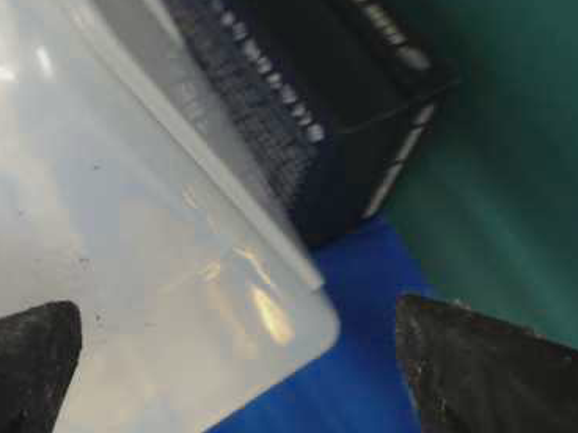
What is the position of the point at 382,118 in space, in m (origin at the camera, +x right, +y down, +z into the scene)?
(0.030, -0.032, 0.336)

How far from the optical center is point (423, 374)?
13.0 cm

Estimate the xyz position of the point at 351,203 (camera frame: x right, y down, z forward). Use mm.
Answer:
(23, -5, 390)

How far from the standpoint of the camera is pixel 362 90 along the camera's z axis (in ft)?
1.114

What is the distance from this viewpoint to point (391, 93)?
0.340 meters

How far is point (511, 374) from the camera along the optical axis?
108 mm

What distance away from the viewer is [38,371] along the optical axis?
0.430 ft

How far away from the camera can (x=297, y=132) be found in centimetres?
34.9

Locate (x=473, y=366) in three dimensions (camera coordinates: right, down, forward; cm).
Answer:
(2.0, 1.6, 11.1)

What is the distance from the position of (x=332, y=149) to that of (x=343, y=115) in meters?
0.013

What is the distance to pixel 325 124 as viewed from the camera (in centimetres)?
33.5

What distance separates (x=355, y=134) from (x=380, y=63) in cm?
2.8

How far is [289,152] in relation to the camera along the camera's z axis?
1.178ft

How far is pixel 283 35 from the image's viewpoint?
1.138 feet
